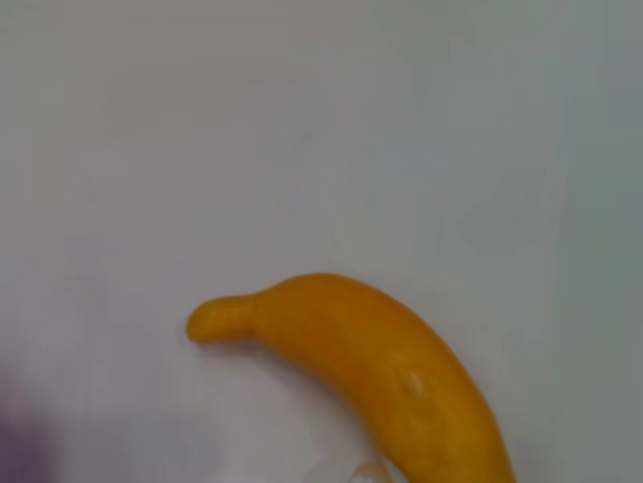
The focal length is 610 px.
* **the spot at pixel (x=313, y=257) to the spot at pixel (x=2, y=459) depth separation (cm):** 4
